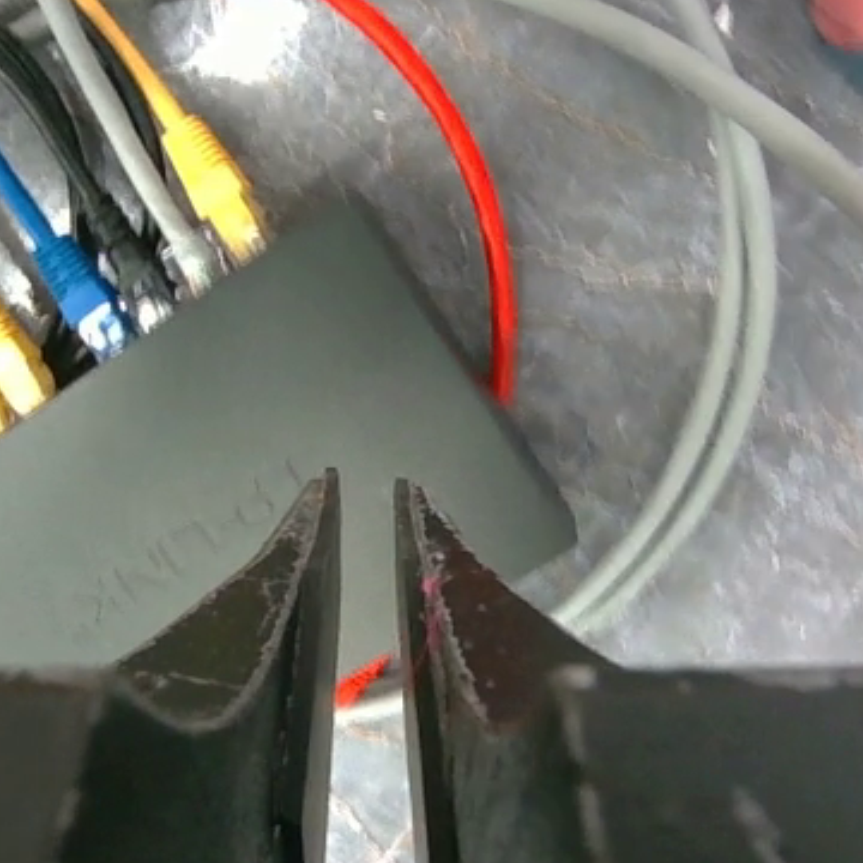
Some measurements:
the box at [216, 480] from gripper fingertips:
95 millimetres
